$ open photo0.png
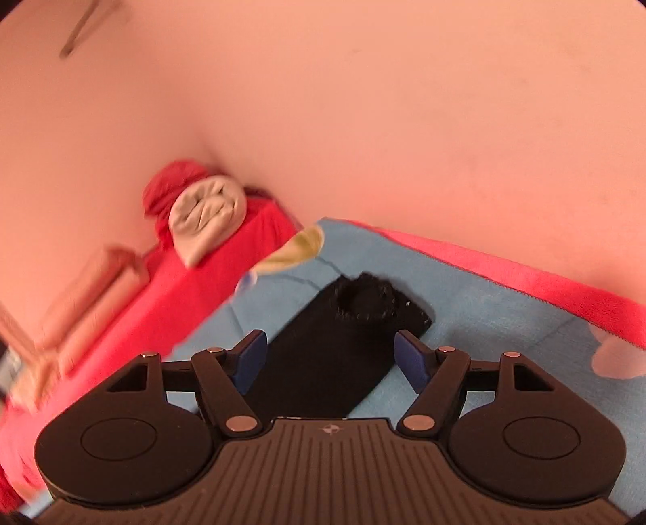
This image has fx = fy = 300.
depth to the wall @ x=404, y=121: 271 millimetres
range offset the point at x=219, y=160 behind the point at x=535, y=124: 1034 millimetres
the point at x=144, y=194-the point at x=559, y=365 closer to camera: the point at x=559, y=365
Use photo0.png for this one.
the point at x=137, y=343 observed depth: 732 millimetres
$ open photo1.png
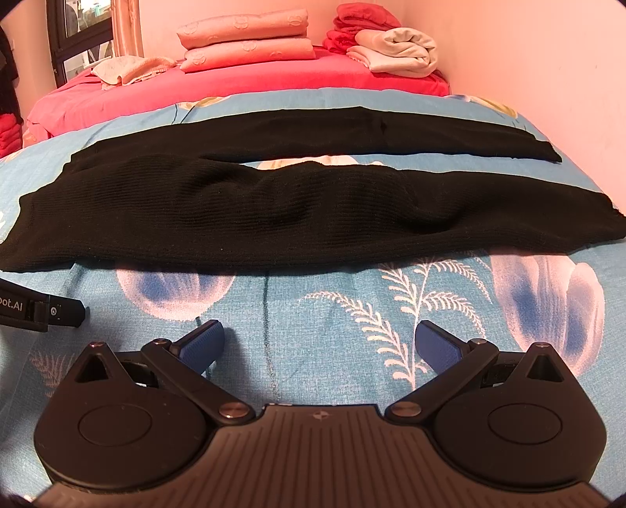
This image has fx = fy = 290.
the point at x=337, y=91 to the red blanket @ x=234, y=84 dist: 541 millimetres
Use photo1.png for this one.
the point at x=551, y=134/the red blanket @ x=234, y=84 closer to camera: the point at x=551, y=134
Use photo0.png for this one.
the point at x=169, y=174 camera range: 1099 millimetres
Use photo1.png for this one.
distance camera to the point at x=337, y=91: 475 millimetres
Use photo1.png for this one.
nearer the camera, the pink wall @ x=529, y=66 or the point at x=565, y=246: the point at x=565, y=246
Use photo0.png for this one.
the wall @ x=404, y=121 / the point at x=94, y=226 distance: 1464 millimetres
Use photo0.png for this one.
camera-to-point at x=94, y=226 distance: 1124 millimetres
